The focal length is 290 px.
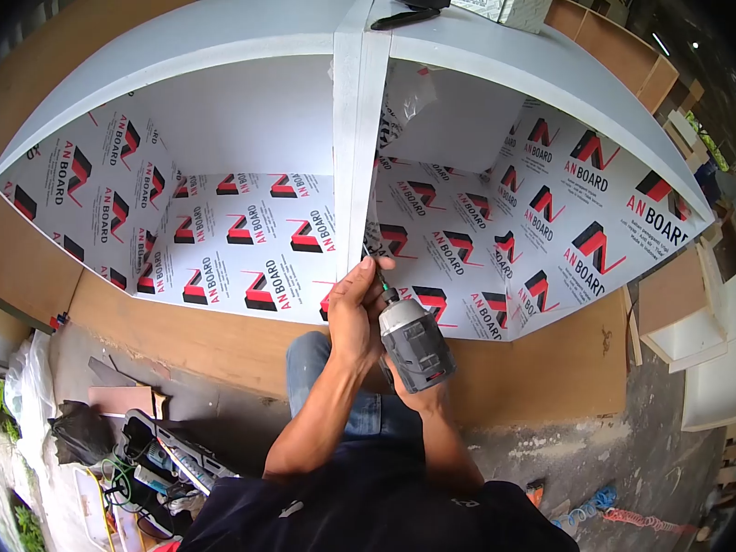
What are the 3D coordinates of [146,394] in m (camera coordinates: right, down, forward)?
(-0.755, 0.392, 0.690)

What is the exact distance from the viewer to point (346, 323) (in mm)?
308

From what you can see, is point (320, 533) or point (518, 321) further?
point (518, 321)

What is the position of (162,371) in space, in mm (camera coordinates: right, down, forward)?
(-730, 328, 774)

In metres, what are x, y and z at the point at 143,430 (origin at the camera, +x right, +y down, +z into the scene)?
(-0.612, 0.413, 0.505)

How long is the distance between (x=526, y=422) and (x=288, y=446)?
2.854 feet

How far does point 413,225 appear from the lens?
93.8 centimetres

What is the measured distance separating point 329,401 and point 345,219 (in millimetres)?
224

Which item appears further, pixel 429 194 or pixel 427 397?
pixel 429 194

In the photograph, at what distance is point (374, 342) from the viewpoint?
0.33 metres

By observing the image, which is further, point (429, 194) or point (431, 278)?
point (429, 194)

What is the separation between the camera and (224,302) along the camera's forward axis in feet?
2.55

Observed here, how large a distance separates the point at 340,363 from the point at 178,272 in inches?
30.78

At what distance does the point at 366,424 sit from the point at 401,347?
1.154ft

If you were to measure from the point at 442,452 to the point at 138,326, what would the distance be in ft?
3.38

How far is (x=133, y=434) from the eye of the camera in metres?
0.49

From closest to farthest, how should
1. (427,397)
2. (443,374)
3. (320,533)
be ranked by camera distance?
1. (320,533)
2. (443,374)
3. (427,397)

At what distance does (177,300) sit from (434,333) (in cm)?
82.7

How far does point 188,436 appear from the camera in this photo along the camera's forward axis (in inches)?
26.39

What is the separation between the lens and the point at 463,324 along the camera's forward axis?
805 millimetres

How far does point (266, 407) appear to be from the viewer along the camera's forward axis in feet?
2.53

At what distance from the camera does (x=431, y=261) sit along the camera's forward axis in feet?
2.90

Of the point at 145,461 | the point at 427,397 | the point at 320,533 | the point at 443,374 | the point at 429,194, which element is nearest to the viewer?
the point at 320,533
